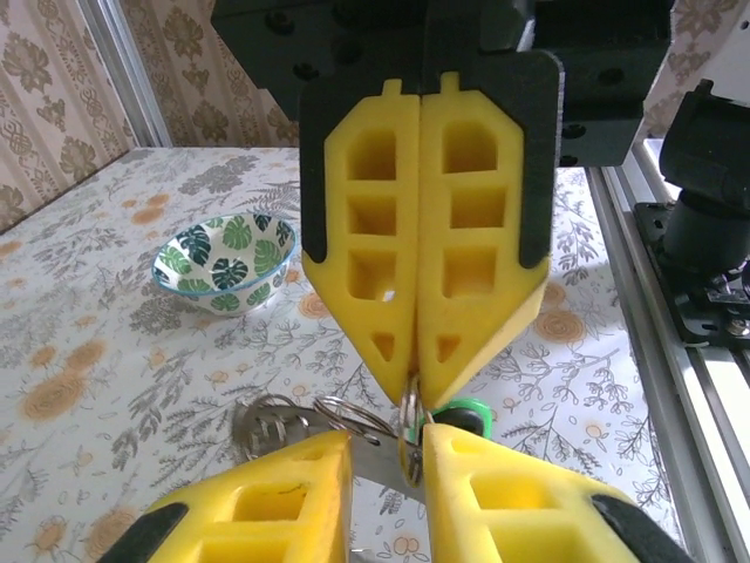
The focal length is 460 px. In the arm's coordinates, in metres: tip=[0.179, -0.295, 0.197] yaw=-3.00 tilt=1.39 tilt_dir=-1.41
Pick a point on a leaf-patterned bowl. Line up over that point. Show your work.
Leaf-patterned bowl: at (225, 263)
Going straight down, the gripper lands at: (389, 458)
Gap right in the picture ≈ -0.169 m
Gap up in the picture ≈ 0.312 m
Picture right, in the arm's axes = (cos(yaw), sin(yaw)) = (cos(-3.00), sin(-3.00)) = (-0.990, -0.141)
Picture up, in the arm's axes = (-sin(yaw), cos(yaw)) = (0.141, -0.990)
Move = gap right · picture right + gap up · picture up = -0.169 · (-0.990, -0.141) + 0.312 · (0.141, -0.990) = (0.211, -0.285) m
Target = tip + move = (0.179, -0.295) + (0.211, -0.285) = (0.390, -0.580) m
Distance to move = √(0.211² + (-0.285)²) = 0.355 m
Lined up before the move (within 0.02 m)? 0.355 ≥ 0.02, so no
